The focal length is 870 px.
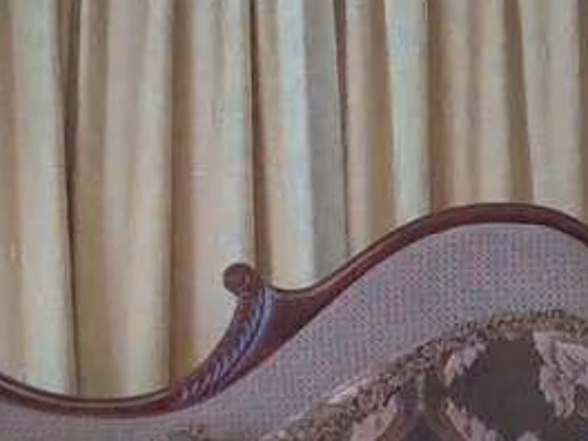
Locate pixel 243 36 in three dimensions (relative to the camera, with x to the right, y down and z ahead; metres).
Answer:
(-0.125, -0.458, 2.299)

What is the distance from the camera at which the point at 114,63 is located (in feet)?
7.666

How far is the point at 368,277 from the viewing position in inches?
68.38

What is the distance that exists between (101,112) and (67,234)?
333 millimetres

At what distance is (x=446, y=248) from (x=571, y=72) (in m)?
0.851

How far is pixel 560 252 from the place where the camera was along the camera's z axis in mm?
1697

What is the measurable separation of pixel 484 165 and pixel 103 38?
1040mm

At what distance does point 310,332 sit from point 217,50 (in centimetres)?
91.3

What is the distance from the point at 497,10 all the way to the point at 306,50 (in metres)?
0.513

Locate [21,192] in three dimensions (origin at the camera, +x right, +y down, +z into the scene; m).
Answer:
(-0.706, -0.067, 2.299)

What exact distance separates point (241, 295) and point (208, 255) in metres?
0.557

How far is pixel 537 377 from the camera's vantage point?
142.5 cm

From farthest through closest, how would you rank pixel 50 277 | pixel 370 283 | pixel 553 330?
pixel 50 277, pixel 370 283, pixel 553 330

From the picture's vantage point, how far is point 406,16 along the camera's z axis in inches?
91.42

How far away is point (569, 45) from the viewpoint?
7.625ft

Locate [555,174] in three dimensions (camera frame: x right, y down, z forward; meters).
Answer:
(0.683, -0.115, 2.302)

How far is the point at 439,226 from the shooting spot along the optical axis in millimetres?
1739

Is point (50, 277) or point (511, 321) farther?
point (50, 277)

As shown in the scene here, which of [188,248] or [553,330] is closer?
[553,330]

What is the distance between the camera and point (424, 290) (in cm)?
167.9

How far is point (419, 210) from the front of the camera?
2.255 metres

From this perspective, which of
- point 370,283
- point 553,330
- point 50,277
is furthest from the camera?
point 50,277
